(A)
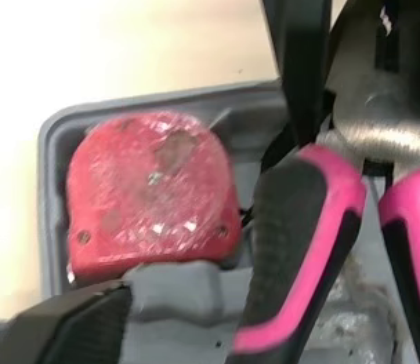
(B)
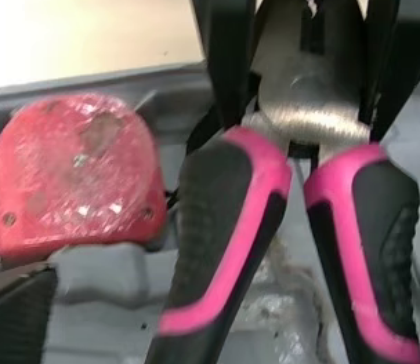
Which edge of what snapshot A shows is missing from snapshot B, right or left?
Left.
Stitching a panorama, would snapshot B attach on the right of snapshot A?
Yes.
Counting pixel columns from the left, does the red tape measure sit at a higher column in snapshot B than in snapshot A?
No.
